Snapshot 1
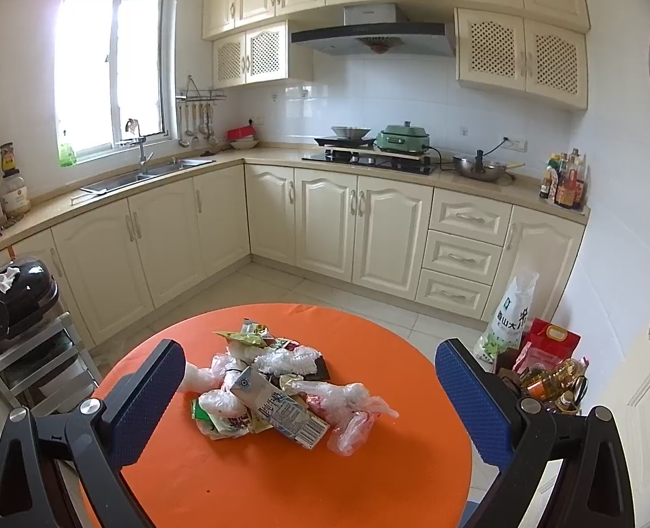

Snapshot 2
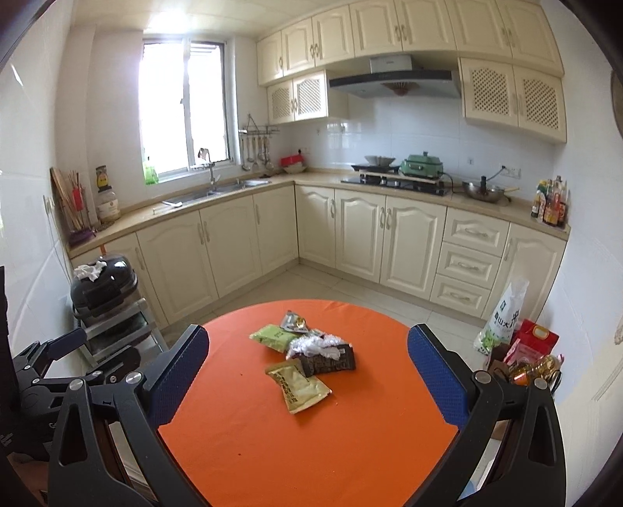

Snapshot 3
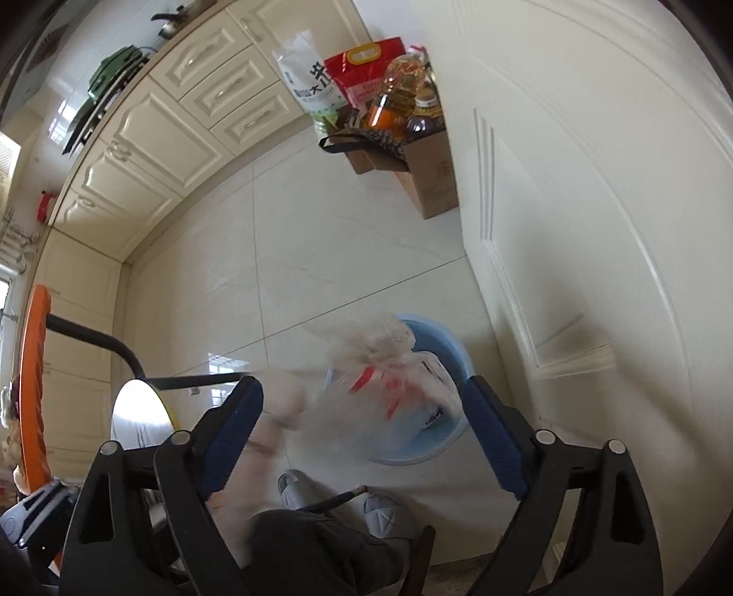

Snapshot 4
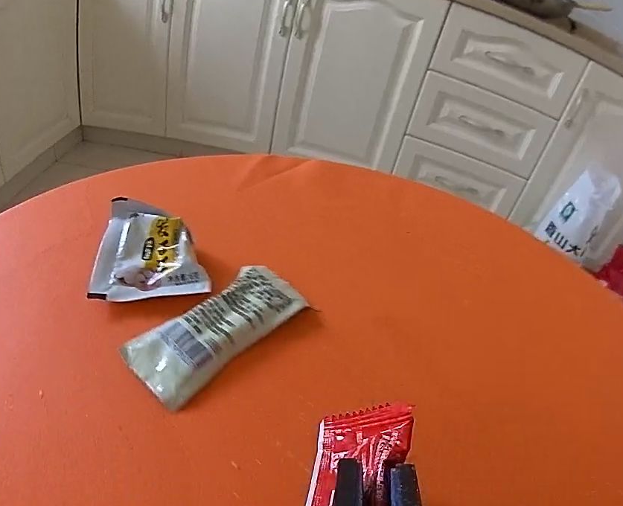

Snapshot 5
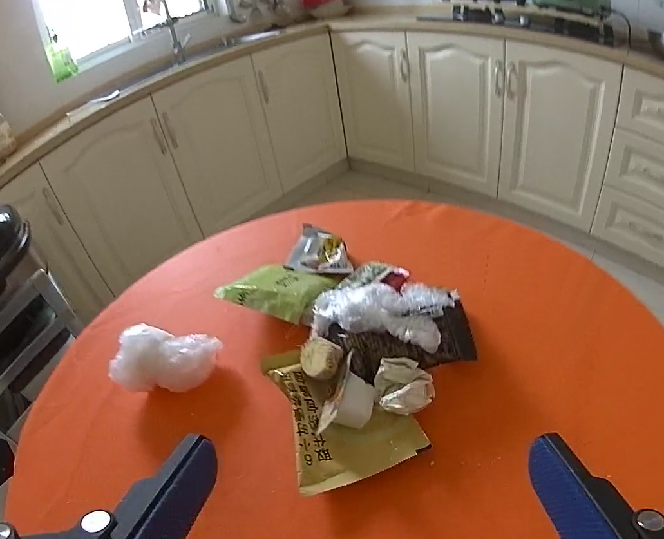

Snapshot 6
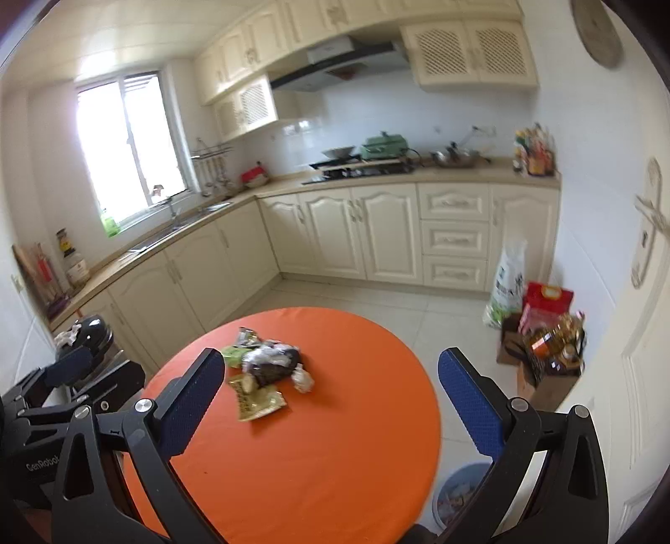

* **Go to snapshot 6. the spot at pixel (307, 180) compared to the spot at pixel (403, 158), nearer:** The spot at pixel (403, 158).
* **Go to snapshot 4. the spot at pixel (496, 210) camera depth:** 141.7cm.
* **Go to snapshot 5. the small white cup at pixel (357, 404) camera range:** 20.6cm.
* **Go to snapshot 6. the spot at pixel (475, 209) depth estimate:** 115.7cm.
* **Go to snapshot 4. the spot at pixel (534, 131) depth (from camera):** 122.6cm.
